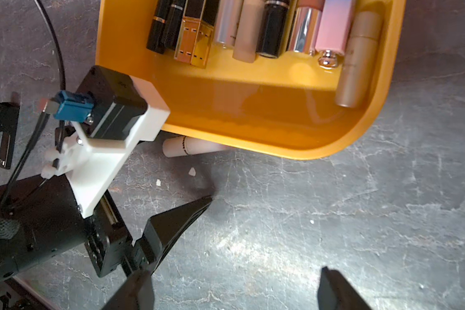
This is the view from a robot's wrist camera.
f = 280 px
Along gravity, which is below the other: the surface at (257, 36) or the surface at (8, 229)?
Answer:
the surface at (257, 36)
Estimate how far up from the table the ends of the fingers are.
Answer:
approx. 6.1 inches
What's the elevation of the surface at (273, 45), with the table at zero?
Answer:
approx. 0.7 inches
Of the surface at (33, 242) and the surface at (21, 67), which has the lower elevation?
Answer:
the surface at (21, 67)
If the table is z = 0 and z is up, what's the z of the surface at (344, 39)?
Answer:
approx. 0.8 inches
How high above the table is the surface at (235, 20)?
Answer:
approx. 0.8 inches
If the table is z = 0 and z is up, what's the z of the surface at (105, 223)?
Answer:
approx. 4.3 inches
